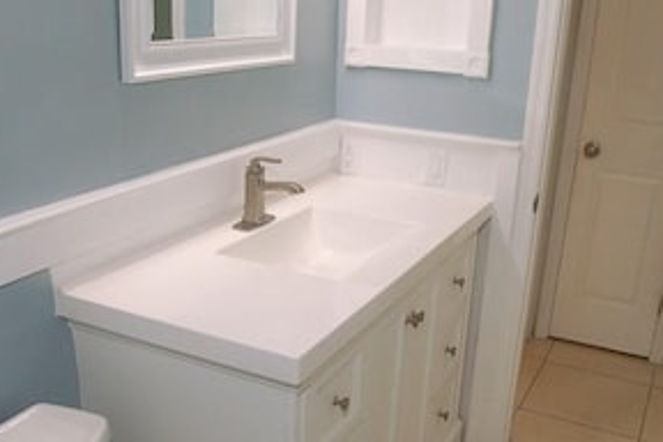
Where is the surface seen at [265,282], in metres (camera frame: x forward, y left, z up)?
(1.49, 0.13, -0.13)

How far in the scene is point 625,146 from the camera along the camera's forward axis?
2.96 meters

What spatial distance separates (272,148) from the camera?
6.64 ft

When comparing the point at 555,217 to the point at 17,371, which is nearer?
the point at 17,371

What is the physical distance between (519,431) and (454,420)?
1.17 feet

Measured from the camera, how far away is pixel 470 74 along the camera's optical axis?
7.02 feet

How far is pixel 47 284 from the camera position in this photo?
4.59ft

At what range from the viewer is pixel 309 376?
1.25 m

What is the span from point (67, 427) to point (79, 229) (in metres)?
0.40

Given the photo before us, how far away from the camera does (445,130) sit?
2220 millimetres

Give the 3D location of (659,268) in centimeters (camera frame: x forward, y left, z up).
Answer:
(302, -138, -20)

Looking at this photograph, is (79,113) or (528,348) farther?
(528,348)

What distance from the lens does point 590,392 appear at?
286 cm

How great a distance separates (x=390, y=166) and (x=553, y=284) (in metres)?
1.32

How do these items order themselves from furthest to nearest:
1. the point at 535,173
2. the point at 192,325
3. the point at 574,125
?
the point at 574,125 > the point at 535,173 > the point at 192,325

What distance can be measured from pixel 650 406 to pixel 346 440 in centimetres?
179

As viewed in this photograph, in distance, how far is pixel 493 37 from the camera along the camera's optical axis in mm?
2107

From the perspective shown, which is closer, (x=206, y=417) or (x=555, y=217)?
(x=206, y=417)

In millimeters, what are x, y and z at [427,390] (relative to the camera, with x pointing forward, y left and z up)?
(1960, -261, -464)

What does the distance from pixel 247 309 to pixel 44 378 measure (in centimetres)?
42

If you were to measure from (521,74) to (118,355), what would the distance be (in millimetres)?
1356

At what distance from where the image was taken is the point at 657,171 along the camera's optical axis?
2929mm

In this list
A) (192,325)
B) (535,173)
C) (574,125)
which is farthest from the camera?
(574,125)
